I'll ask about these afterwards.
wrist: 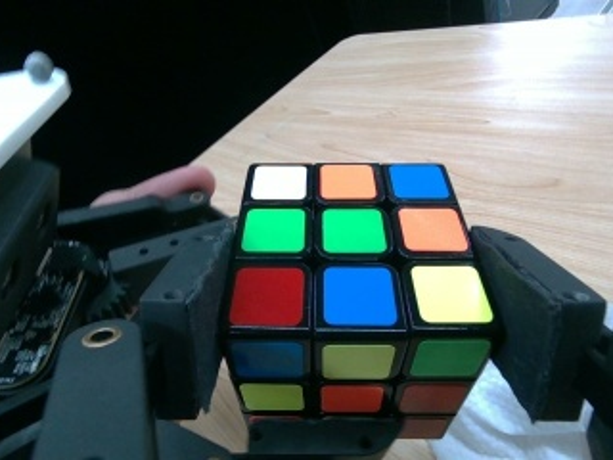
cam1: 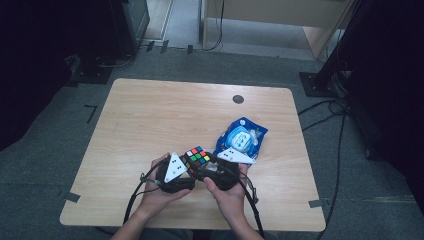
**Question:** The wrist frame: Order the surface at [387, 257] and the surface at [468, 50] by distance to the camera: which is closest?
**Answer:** The surface at [387, 257].

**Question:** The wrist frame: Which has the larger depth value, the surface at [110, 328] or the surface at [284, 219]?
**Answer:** The surface at [284, 219].

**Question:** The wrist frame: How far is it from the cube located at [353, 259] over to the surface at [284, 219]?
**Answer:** 1.9 cm.

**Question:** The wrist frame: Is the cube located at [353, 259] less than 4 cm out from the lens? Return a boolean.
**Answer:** False

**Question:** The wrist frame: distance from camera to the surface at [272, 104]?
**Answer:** 53.1 cm.

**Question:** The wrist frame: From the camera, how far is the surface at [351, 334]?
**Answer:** 7.7 cm.

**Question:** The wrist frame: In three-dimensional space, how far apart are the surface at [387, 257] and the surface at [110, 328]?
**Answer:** 5.4 cm.

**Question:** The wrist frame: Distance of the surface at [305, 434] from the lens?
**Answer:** 9.4 cm.

